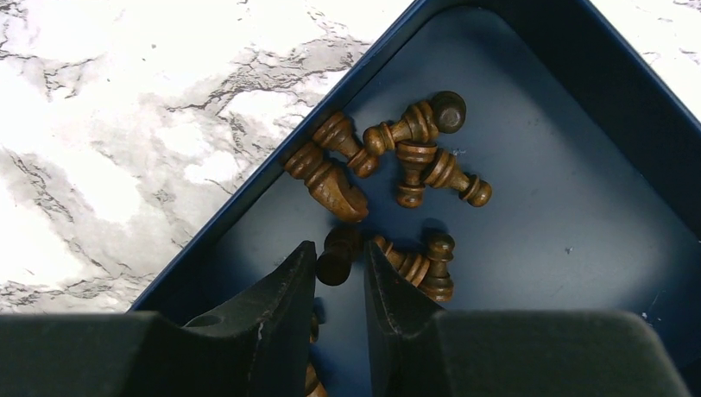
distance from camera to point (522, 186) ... 153 mm
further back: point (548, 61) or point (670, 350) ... point (670, 350)
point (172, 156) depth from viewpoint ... 176 mm
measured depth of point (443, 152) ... 143 mm
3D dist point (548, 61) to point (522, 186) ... 49 mm
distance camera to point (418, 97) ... 151 mm
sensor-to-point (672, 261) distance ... 150 mm
